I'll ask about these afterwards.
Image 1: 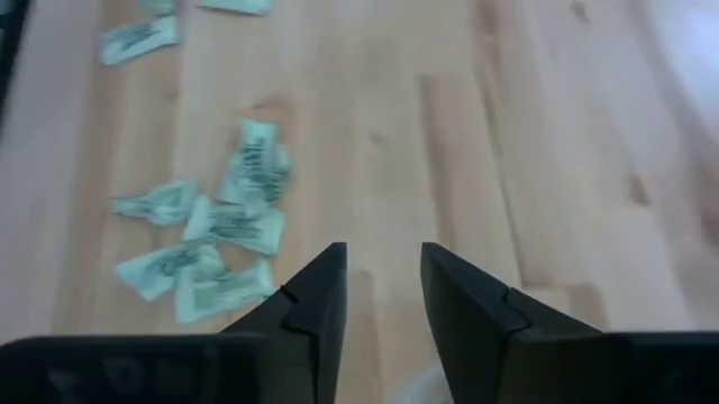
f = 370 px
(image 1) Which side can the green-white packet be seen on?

left

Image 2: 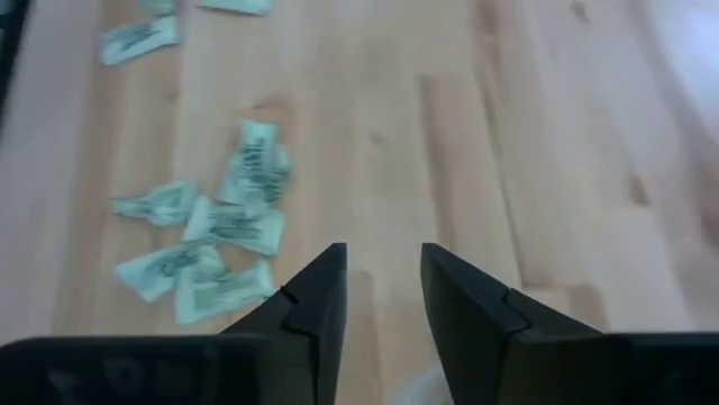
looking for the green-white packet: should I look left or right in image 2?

left

